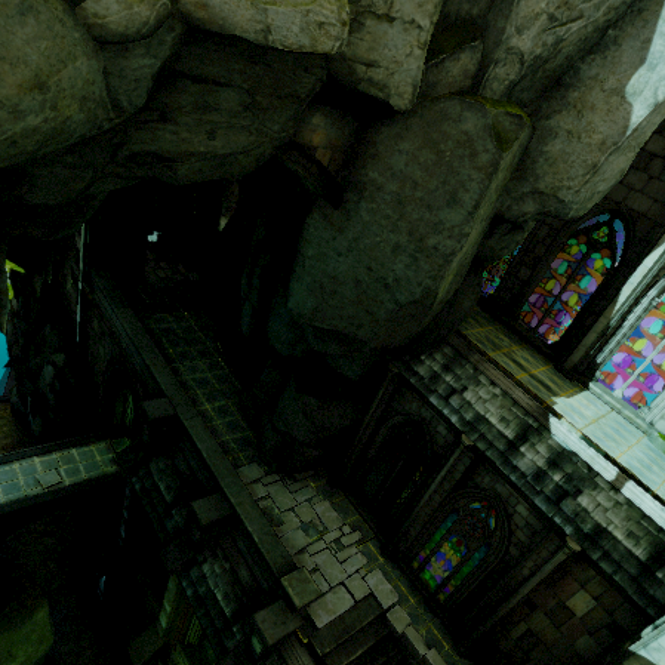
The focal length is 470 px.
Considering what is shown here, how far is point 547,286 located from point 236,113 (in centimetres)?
2816

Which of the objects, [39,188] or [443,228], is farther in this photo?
[443,228]

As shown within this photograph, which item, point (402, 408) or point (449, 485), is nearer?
point (449, 485)

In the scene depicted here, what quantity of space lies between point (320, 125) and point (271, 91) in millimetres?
1590

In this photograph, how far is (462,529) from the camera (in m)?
13.6

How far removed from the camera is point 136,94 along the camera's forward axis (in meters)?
6.43

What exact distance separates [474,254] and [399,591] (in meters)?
10.8

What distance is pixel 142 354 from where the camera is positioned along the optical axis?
19076 millimetres

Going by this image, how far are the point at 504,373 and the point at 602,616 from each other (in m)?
6.45

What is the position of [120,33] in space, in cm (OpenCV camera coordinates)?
(-233, -329, 560)

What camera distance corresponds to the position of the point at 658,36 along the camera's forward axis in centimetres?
907

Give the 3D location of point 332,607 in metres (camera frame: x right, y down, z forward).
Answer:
(0.02, 8.27, 13.62)

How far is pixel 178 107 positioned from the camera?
748 cm

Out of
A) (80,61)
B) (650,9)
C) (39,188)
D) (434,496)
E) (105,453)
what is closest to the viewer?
(80,61)

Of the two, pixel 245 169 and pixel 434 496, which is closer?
pixel 245 169

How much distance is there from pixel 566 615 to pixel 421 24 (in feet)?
44.4

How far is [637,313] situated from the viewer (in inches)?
518

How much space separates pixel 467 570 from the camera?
19.2 m

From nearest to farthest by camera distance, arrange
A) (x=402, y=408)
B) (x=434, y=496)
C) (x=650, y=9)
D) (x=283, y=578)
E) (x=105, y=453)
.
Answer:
(x=650, y=9)
(x=283, y=578)
(x=434, y=496)
(x=402, y=408)
(x=105, y=453)

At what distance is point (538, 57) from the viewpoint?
930cm

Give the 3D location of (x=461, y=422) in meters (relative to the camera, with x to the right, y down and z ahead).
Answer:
(3.72, 2.62, 13.29)

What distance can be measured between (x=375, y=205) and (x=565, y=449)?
311 inches

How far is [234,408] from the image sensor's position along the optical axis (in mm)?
19266
